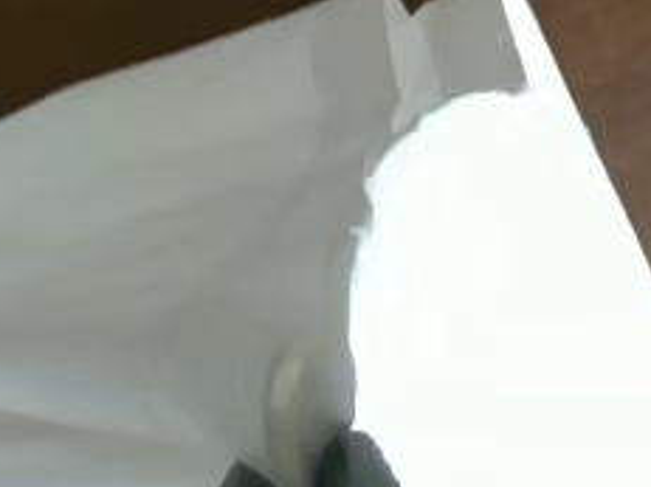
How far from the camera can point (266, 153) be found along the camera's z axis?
0.230 meters

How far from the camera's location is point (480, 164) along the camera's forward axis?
0.229m

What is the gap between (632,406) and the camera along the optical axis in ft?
0.815

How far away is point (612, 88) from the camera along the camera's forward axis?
0.257 metres

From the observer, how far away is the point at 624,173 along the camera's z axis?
26.2cm

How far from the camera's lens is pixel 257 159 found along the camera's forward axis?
23.1 centimetres

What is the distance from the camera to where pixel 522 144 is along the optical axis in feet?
0.752

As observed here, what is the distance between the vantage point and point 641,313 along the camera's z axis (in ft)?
0.805
